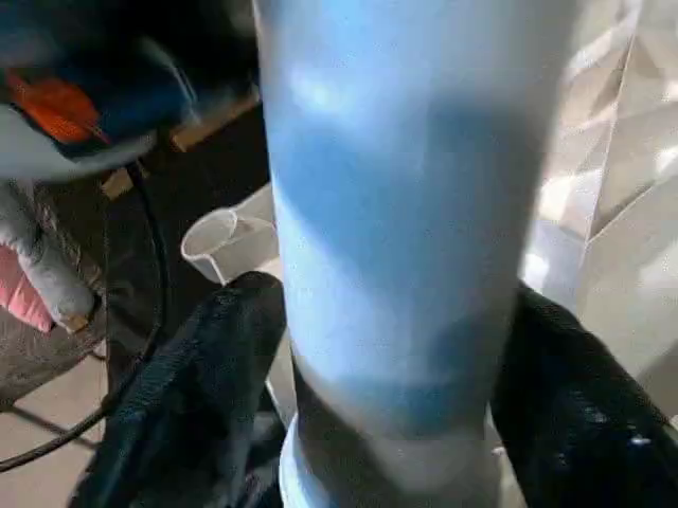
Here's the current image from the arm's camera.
Q: Please tell me whether the leg located at (413, 212) or the spot at (74, 279) is farther from the camera.
A: spot at (74, 279)
Q: How distant is the leg located at (413, 212) from the spot at (498, 229)? (Unit: centimeters)
A: 1.5
Q: I want to know how far the spot at (320, 199) is from the camera. (Unit: centimeters)
A: 6.5
